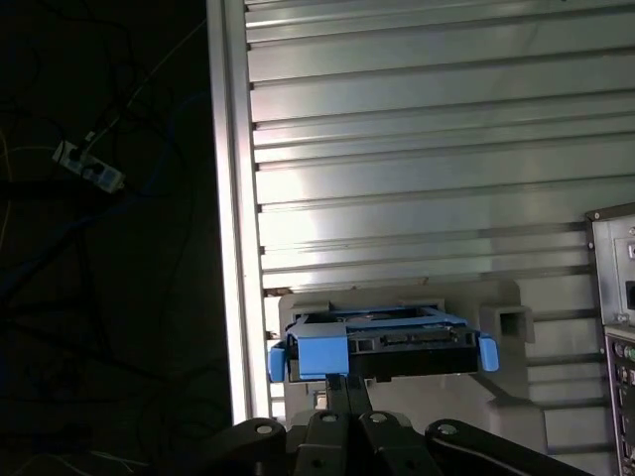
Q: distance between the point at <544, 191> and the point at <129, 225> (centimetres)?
Approximately 119.4 centimeters.
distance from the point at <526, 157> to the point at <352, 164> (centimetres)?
It comes to 16.2 centimeters.
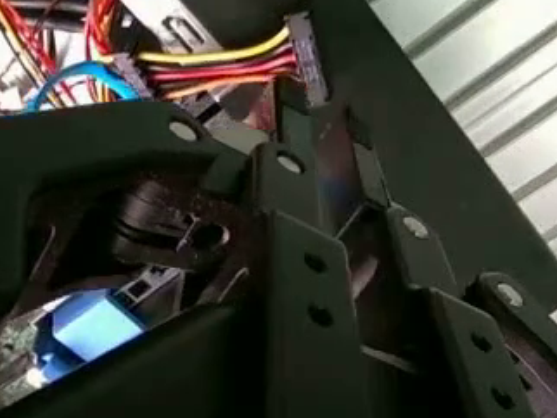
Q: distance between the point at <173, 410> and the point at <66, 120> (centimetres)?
Approximately 4.8 centimeters.
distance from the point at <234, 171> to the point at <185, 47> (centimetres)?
It comes to 7.4 centimeters.
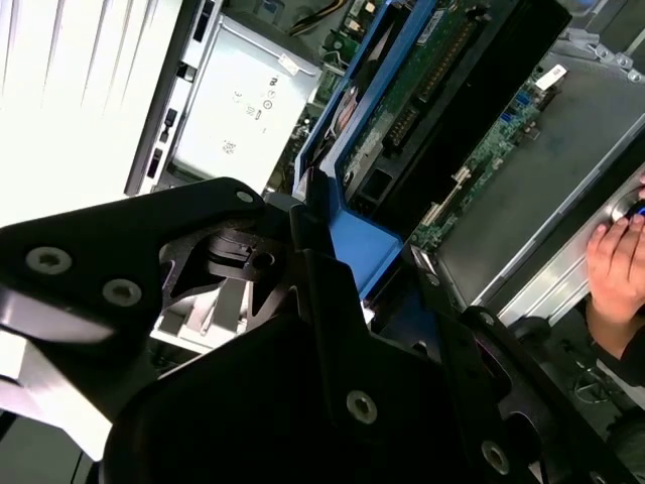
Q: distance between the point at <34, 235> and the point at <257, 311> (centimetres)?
Approximately 5.5 centimeters.
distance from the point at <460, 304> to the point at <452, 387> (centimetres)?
It comes to 35.8 centimeters.
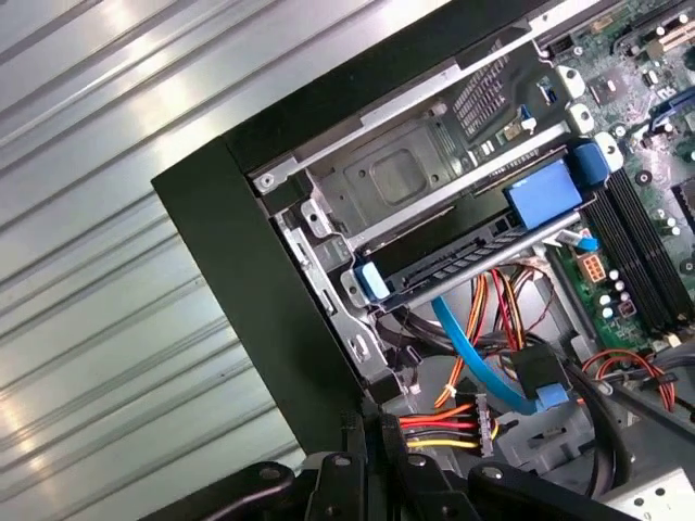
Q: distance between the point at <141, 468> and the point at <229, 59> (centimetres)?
Approximately 35.2 centimeters.
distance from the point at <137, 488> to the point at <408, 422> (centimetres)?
It comes to 31.9 centimeters.
